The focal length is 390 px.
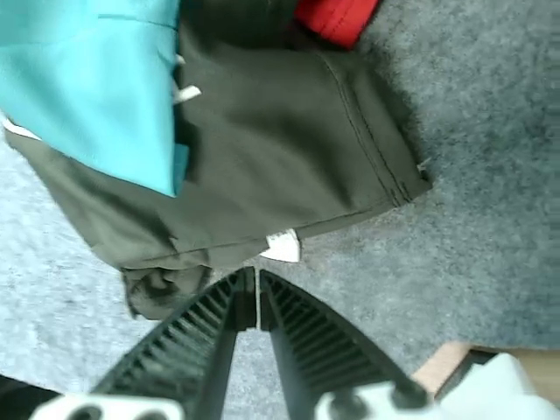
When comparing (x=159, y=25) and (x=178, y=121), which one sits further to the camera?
(x=178, y=121)

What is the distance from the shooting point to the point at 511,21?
0.187 m

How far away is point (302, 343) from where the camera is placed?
0.095 metres

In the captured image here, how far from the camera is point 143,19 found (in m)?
0.146

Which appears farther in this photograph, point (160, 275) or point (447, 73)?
point (160, 275)

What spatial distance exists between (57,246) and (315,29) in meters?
0.252

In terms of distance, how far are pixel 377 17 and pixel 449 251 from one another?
128 millimetres

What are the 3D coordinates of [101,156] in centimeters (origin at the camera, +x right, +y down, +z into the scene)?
(-8.6, -2.6, 19.1)

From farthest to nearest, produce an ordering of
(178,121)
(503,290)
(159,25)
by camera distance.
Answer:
1. (503,290)
2. (178,121)
3. (159,25)

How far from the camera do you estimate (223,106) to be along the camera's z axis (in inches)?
6.58

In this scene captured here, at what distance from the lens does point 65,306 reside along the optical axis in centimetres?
31.2

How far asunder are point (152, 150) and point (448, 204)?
14.6 centimetres

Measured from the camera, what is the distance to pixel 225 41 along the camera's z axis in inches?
6.42

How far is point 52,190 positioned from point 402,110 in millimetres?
218

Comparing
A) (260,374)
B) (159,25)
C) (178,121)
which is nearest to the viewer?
(159,25)

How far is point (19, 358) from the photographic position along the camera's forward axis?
0.336 meters

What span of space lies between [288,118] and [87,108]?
9.3 centimetres

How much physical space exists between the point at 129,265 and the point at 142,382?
0.551 ft

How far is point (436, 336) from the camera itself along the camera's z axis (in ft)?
0.669

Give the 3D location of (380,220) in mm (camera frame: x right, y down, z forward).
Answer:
(55, 5, 214)

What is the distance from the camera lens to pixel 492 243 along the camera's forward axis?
19.4 cm

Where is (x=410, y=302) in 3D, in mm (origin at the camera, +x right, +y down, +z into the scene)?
(70, 48, 209)
